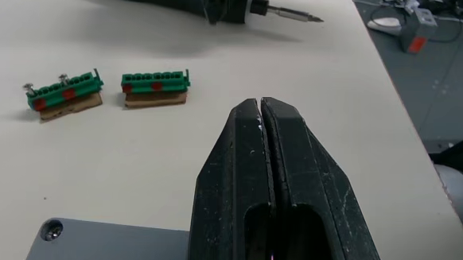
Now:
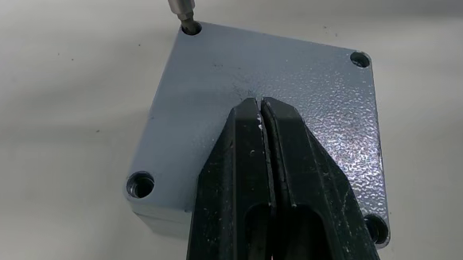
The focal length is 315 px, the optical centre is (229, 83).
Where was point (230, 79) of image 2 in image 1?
out of view
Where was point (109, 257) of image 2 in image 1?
out of view
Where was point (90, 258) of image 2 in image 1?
out of view
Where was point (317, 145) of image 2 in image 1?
on the gripper
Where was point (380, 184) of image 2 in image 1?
out of view
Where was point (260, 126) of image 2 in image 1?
on the gripper
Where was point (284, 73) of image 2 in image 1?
out of view
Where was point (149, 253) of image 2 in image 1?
out of view
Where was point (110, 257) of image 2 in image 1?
out of view
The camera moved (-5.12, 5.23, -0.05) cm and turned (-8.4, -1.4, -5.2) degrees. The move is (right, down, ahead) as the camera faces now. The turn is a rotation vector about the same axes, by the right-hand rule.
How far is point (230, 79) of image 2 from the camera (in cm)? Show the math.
In image 1: out of view, so can't triangulate
Estimated depth: about 11.0 cm
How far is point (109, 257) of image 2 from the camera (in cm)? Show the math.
In image 1: out of view, so can't triangulate
Estimated depth: about 11.7 cm
